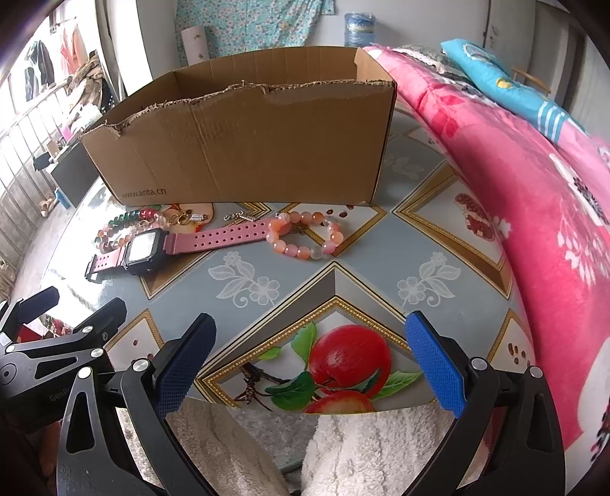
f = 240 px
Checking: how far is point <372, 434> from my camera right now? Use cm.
Somewhere near 7.8 centimeters.
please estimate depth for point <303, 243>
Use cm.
It's roughly 14.9 centimeters from the lens.
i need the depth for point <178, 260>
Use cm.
Somewhere near 14.6 centimeters.
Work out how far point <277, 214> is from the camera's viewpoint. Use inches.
Roughly 6.4 inches from the viewpoint.
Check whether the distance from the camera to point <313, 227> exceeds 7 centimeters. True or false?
true
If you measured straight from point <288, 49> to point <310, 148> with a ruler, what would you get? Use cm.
Somewhere around 22.8 centimeters.
